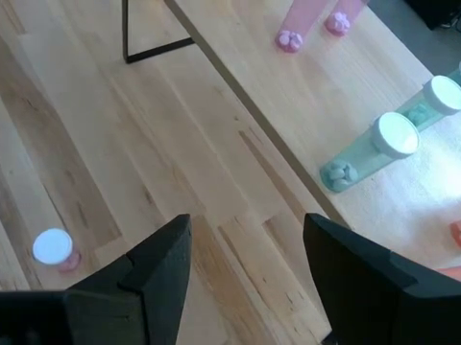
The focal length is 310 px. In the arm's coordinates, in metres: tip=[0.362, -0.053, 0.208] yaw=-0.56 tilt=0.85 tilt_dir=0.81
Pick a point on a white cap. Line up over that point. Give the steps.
White cap: pixel (395, 130)
Where the gripper would land: (184, 291)
Gap right in the picture ~ 0.084 m
Gap up in the picture ~ 0.061 m
Picture right, in the arm's axes = (cos(yaw), sin(yaw)) = (cos(-0.56), sin(-0.56)) = (0.847, -0.531)
Picture up, in the arm's axes = (-sin(yaw), cos(yaw)) = (0.531, 0.847)
Move = gap right * picture right + gap up * picture up = 0.084 * (0.847, -0.531) + 0.061 * (0.531, 0.847) = (0.104, 0.007) m
New position = tip + move = (0.362, -0.053) + (0.104, 0.007) = (0.466, -0.046) m
Length of the move = sqrt(0.104**2 + 0.007**2) = 0.104 m
Lined up already (within 0.02 m)? 0.104 >= 0.02, so no
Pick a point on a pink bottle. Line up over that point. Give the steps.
Pink bottle: pixel (342, 14)
Where the gripper would land: (184, 291)
Gap right in the picture ~ 0.121 m
Gap up in the picture ~ 0.239 m
Picture right, in the arm's axes = (cos(yaw), sin(yaw)) = (cos(-0.56), sin(-0.56)) = (0.847, -0.531)
Picture up, in the arm's axes = (-sin(yaw), cos(yaw)) = (0.531, 0.847)
Move = gap right * picture right + gap up * picture up = 0.121 * (0.847, -0.531) + 0.239 * (0.531, 0.847) = (0.229, 0.138) m
New position = tip + move = (0.362, -0.053) + (0.229, 0.138) = (0.591, 0.085) m
Length of the move = sqrt(0.229**2 + 0.138**2) = 0.267 m
Lined up already (within 0.02 m)? 0.267 >= 0.02, so no
